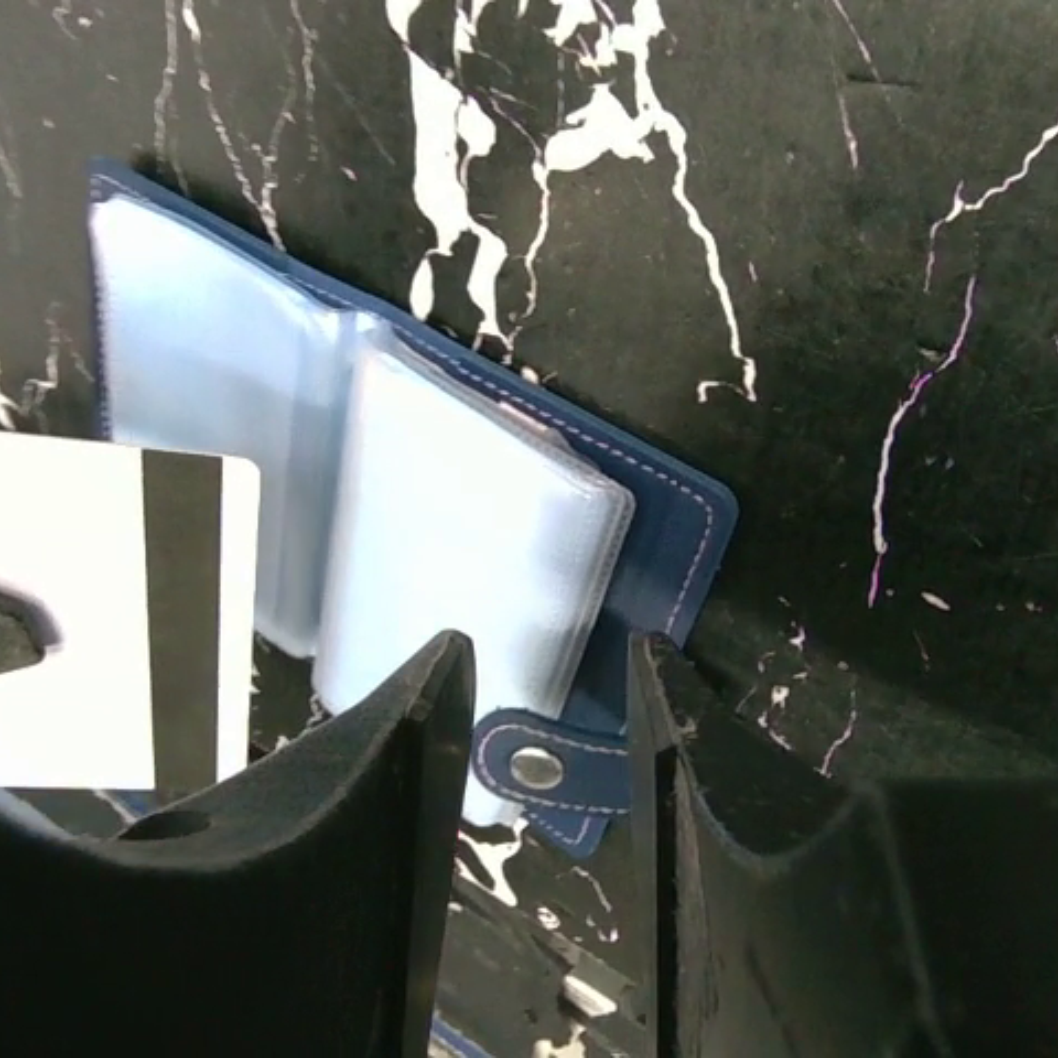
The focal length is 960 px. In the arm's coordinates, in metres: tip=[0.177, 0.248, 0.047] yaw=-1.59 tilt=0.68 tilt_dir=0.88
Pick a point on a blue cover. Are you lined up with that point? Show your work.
Blue cover: pixel (679, 519)
Going straight down, the gripper lands at: (644, 568)
Offset right in the image ≈ 0.006 m
Offset up in the image ≈ 0.011 m
Image right, in the arm's axes = (cos(yaw), sin(yaw)) = (cos(-1.59), sin(-1.59)) = (-0.019, -1.000)
Image up, in the arm's axes = (-sin(yaw), cos(yaw)) = (1.000, -0.019)
Move = offset right × image right + offset up × image up = 0.006 × (-0.019, -1.000) + 0.011 × (1.000, -0.019) = (0.011, -0.006) m
Target = tip + move = (0.177, 0.248) + (0.011, -0.006) = (0.188, 0.242) m
Distance to move = √(0.011² + (-0.006)²) = 0.013 m
Lined up (within 0.02 m)? 0.013 < 0.02, so yes
